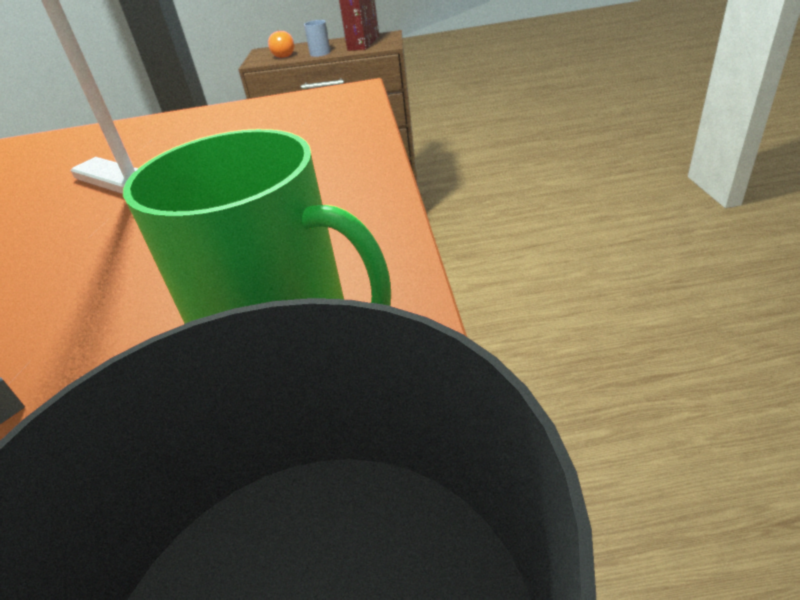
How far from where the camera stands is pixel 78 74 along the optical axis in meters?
0.454

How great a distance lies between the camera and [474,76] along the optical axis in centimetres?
336.3

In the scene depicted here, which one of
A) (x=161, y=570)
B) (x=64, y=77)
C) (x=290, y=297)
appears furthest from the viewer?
(x=64, y=77)

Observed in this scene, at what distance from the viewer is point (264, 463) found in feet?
0.821

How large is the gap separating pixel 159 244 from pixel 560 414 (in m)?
1.272

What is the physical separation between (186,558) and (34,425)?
9.0cm

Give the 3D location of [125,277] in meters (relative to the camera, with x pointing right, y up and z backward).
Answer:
(-0.199, 0.016, -0.406)

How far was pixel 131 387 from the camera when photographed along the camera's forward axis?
0.198 meters

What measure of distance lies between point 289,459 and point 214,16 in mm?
3546

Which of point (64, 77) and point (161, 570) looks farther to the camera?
point (64, 77)

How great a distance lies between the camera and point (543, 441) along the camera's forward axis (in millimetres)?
152

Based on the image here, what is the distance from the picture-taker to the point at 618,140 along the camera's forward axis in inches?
97.88

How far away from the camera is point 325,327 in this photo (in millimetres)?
208

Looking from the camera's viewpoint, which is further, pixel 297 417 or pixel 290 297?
pixel 290 297

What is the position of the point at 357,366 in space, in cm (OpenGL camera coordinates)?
(-1.7, -2.6, -21.8)

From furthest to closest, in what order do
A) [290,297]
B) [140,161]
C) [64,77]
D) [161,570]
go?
[64,77] > [140,161] > [290,297] > [161,570]

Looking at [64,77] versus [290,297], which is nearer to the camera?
[290,297]

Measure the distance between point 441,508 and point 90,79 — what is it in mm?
443

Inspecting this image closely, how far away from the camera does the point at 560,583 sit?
151 mm

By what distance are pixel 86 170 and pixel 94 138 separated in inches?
5.04

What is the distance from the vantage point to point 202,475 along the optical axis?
9.26 inches

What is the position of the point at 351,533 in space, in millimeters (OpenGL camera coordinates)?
(-20, -95, -229)

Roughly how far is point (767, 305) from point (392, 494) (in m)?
1.699
